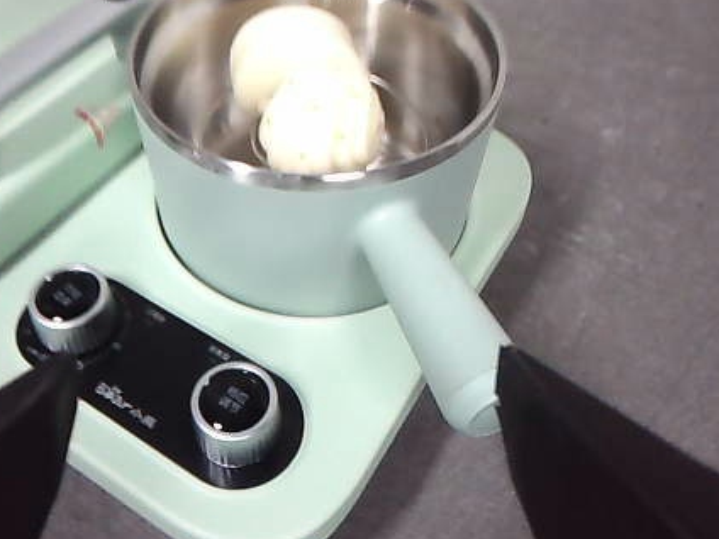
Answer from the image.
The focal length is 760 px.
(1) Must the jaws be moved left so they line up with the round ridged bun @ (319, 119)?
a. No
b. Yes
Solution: a
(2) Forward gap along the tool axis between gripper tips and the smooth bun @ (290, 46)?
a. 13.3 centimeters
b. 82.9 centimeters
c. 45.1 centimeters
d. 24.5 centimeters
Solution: d
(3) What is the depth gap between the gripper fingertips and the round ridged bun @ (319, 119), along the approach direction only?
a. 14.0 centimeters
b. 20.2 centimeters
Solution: b
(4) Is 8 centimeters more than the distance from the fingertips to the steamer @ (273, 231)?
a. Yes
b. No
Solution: b
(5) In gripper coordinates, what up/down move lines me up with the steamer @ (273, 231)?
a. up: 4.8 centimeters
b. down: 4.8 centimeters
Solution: b
